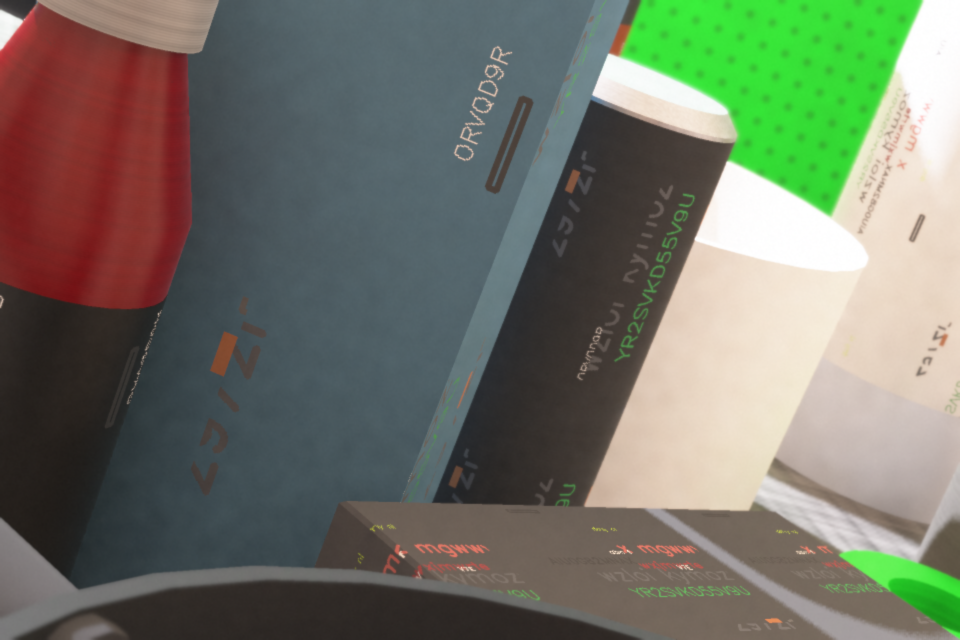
**How far away from the viewer does the point at (462, 40) sit? Give it in centimetres. No need to be exact. Write numbers in words.**
thirty-five centimetres

**How far away from the viewer does the point at (519, 285) sit? Give it in centimetres. No need to be exact. Write numbers in words.**
forty-three centimetres

**How far away from the viewer does the point at (370, 134) sit? Give it in centimetres. No need to be exact. Write numbers in words.**
thirty-six centimetres

